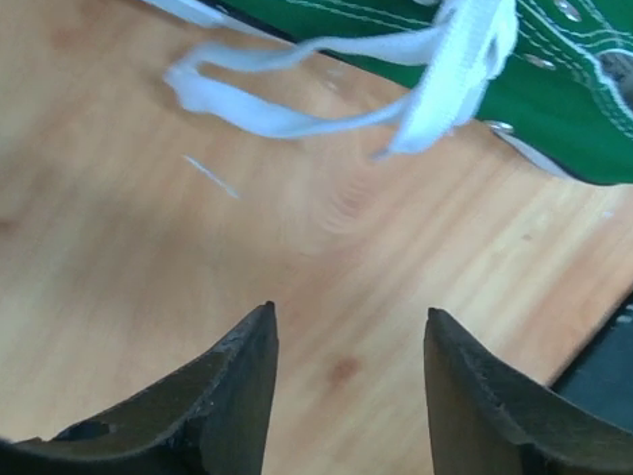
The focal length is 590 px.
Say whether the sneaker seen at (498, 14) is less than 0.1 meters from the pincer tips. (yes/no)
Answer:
Yes
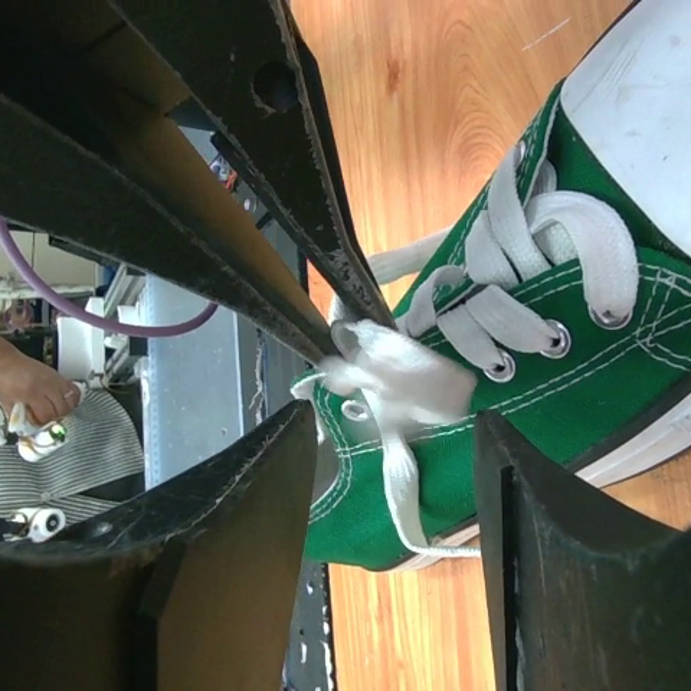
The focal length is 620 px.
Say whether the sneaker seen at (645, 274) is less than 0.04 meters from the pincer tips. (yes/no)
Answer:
No
